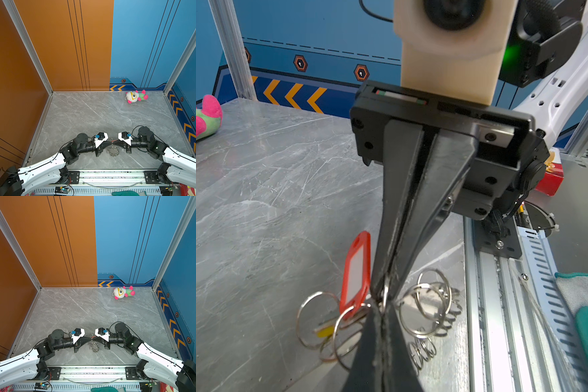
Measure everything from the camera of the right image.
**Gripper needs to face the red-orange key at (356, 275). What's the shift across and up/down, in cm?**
The offset is 1.1 cm left and 0.3 cm up.

